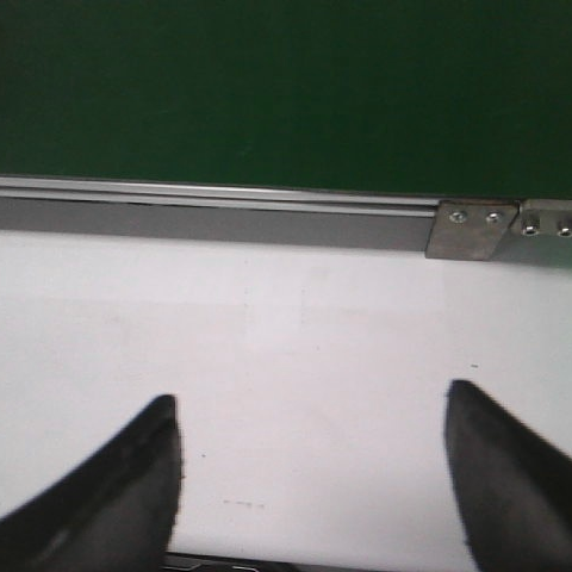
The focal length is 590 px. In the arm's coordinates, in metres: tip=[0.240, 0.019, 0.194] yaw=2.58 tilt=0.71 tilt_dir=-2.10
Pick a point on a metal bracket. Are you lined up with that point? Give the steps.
Metal bracket: at (468, 231)
Where the gripper would land, going straight down: (333, 466)
Gap right in the picture ≈ 0.069 m
Gap up in the picture ≈ 0.104 m
Picture right, in the arm's axes = (cos(yaw), sin(yaw)) = (cos(2.58), sin(2.58)) = (-0.846, 0.533)
Picture up, in the arm's axes = (-sin(yaw), cos(yaw)) = (-0.533, -0.846)
Move = gap right × picture right + gap up × picture up = 0.069 × (-0.846, 0.533) + 0.104 × (-0.533, -0.846) = (-0.114, -0.051) m
Goal = tip + move = (0.240, 0.019) + (-0.114, -0.051) = (0.126, -0.032) m
Distance to move = √((-0.114)² + (-0.051)²) = 0.125 m
Lined up (within 0.02 m)? 0.125 ≥ 0.02, so no
